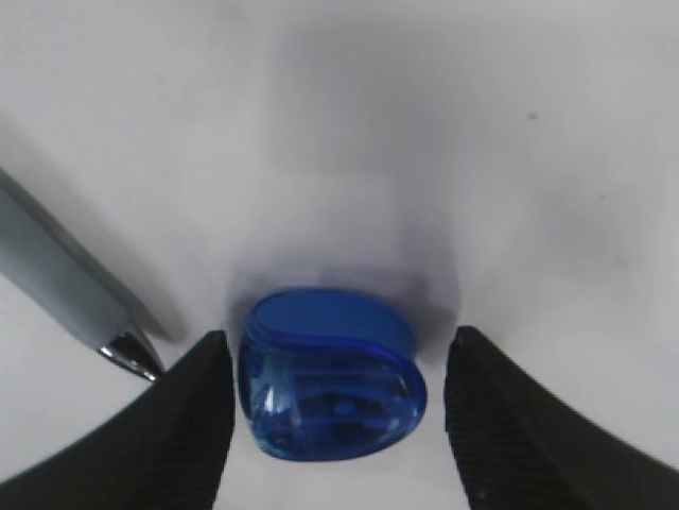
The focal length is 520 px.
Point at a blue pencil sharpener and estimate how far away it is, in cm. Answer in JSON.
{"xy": [333, 390], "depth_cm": 10.1}
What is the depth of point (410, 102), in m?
0.098
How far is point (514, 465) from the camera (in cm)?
8.0
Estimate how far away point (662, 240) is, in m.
0.113
